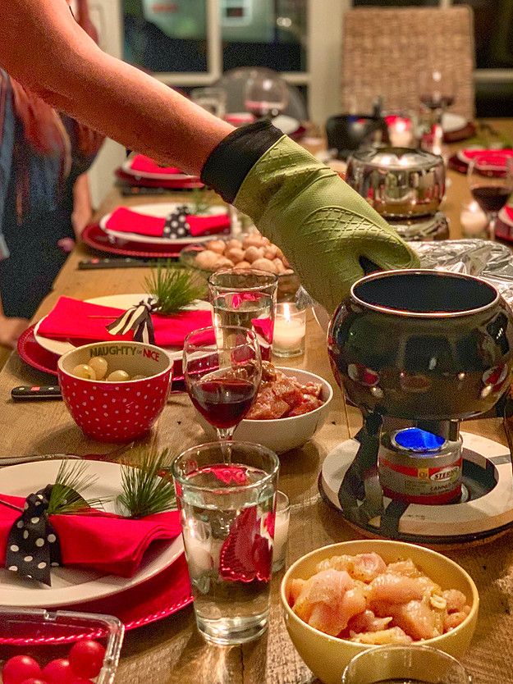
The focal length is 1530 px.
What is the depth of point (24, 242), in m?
2.928
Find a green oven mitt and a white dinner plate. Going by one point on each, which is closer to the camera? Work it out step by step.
Green oven mitt: pixel (307, 212), depth ~ 173.9 cm
White dinner plate: pixel (117, 304), depth ~ 205.4 cm
Depths: 173.9 < 205.4
Closer: green oven mitt
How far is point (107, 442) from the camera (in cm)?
171.7
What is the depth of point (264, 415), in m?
1.643
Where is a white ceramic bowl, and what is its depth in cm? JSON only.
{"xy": [283, 426], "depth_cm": 162.8}
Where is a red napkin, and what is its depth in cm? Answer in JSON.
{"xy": [97, 331], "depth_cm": 193.3}
